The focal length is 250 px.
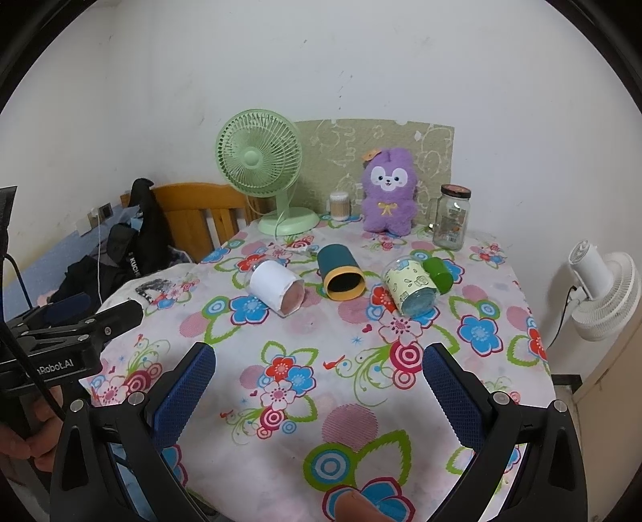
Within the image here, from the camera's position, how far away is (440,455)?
181mm

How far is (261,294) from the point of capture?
37.0cm

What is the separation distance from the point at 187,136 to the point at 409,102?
780mm

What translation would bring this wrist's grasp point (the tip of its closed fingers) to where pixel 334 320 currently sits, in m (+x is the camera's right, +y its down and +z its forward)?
(0.021, 0.033, 0.237)

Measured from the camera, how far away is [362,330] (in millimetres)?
346

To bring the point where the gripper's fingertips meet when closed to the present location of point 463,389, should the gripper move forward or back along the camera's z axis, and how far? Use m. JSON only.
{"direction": "back", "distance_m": 0.057}

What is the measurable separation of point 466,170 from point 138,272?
1211mm

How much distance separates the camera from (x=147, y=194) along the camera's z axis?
832 millimetres

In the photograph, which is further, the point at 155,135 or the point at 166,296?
the point at 155,135

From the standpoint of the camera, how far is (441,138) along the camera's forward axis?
509mm

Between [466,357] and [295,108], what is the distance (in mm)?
715

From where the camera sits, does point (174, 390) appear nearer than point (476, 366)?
Yes

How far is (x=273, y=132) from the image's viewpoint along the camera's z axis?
0.459 meters

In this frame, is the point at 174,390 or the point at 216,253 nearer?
the point at 174,390

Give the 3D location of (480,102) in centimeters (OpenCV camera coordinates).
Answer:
(40.7, -43.6, 41.0)

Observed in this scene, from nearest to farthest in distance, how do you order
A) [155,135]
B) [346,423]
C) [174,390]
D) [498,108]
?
[174,390] → [346,423] → [498,108] → [155,135]

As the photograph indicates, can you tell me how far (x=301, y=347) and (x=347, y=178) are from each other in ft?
1.681

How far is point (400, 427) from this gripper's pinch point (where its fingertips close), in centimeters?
17.8

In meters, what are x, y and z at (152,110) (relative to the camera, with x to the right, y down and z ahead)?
(-0.725, -0.713, 0.707)

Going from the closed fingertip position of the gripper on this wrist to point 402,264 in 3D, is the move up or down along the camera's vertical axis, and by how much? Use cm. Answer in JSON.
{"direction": "up", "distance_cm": 5.2}

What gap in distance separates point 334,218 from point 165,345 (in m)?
0.544

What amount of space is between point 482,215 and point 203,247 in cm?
105.1

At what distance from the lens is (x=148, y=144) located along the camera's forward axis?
0.813 m

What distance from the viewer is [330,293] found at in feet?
1.323

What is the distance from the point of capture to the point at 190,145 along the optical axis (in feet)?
2.487

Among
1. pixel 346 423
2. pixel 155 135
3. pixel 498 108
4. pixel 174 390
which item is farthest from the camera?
pixel 155 135

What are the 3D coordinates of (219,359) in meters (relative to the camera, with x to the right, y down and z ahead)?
(-0.140, 0.120, 0.312)
